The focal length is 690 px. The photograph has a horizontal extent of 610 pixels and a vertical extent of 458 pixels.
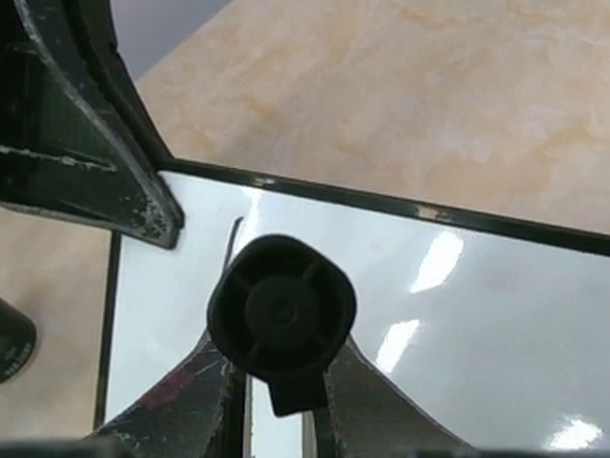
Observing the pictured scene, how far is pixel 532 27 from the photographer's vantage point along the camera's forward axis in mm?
499

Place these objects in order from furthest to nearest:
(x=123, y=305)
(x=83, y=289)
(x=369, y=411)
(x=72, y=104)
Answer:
(x=83, y=289)
(x=123, y=305)
(x=72, y=104)
(x=369, y=411)

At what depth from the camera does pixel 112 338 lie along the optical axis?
0.28 m

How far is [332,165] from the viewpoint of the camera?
49.8cm

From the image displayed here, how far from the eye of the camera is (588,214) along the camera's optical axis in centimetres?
40.2

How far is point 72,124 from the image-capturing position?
25.9 centimetres

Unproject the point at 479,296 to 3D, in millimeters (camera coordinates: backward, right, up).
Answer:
(-186, 47, -18)

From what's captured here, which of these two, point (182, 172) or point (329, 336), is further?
point (182, 172)

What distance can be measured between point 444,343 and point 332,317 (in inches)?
4.40

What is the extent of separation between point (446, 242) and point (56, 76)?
0.506ft

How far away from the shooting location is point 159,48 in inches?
27.81

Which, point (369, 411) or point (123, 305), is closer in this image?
point (369, 411)

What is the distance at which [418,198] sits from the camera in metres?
0.45

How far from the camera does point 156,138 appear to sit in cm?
27.0

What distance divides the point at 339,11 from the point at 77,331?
34.3 cm

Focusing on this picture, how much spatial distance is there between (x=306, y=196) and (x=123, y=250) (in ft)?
0.31

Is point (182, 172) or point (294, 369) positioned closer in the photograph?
point (294, 369)

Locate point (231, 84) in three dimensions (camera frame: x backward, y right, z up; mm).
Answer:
(-593, -64, 125)

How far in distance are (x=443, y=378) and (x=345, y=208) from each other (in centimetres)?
5.7

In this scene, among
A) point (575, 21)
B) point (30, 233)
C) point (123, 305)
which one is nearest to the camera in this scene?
point (123, 305)

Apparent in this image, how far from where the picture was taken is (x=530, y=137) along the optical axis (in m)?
0.45

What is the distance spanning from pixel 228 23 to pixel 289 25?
0.07 meters

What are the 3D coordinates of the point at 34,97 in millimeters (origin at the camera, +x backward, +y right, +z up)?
(-262, -104, 51)
